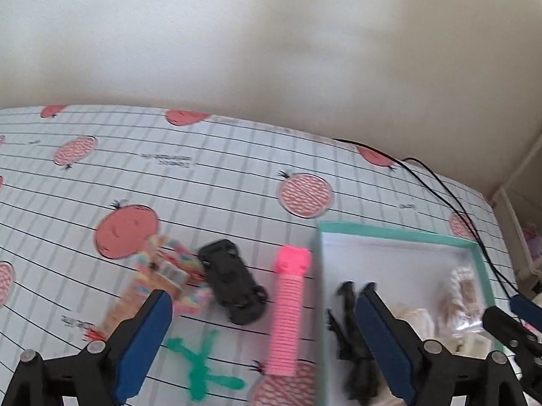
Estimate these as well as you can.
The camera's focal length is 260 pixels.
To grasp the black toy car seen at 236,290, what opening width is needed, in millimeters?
About 32 mm
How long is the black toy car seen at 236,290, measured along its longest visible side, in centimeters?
About 7.2 cm
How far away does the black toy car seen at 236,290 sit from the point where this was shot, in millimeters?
About 194 mm
